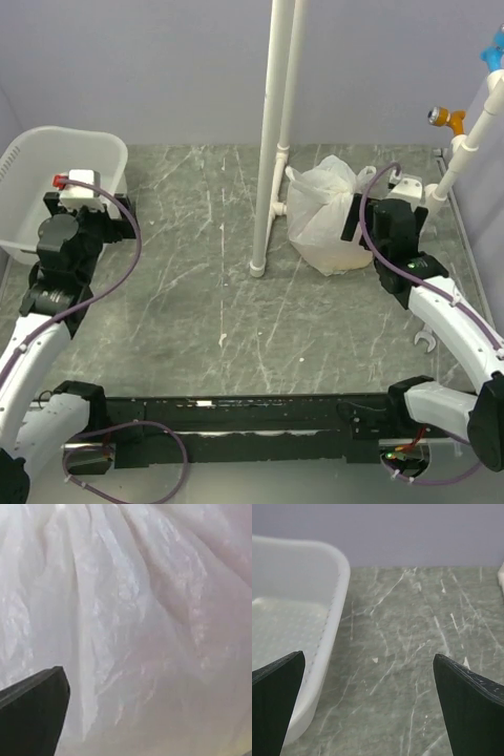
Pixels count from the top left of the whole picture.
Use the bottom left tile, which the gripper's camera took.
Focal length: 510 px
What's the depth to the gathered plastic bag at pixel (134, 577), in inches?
Roughly 7.7 in.

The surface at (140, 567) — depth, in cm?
It's about 19.8 cm away.

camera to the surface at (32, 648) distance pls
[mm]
199 mm, roughly.

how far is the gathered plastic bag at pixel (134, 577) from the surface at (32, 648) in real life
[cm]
approx 4.6 cm

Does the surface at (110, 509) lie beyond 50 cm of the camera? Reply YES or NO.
NO

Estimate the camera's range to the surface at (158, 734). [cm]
Approximately 21.3 cm.

